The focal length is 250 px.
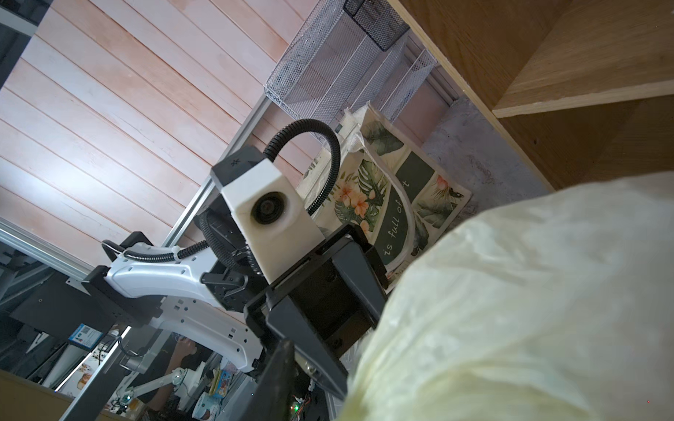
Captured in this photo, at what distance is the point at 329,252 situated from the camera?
0.565ft

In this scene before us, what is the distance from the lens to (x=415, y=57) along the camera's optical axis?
658 mm

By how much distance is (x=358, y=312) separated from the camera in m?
0.181

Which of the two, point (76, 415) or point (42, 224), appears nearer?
point (42, 224)

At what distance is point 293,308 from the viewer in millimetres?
146

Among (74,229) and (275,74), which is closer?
(275,74)

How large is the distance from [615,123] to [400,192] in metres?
0.250

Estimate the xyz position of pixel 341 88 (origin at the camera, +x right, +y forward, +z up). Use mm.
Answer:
(8, 618, 289)

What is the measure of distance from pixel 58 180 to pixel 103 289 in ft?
1.794

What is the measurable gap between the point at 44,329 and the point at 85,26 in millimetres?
800

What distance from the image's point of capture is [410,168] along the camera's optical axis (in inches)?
17.25

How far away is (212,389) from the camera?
2.869 feet

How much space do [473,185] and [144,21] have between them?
850mm

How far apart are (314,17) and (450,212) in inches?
19.94

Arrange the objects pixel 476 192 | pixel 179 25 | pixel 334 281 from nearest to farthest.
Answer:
pixel 334 281
pixel 476 192
pixel 179 25

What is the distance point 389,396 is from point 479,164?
524 mm

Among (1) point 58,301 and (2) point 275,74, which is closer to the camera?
(2) point 275,74

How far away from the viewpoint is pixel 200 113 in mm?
659

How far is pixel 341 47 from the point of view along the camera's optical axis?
602mm

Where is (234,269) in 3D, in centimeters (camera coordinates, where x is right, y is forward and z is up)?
(-10.8, 25.2, -5.8)

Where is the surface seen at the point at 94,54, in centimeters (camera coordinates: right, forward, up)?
(-60.6, 58.1, 36.7)

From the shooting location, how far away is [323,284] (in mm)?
167

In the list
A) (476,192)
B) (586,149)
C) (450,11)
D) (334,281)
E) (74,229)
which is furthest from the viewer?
(74,229)
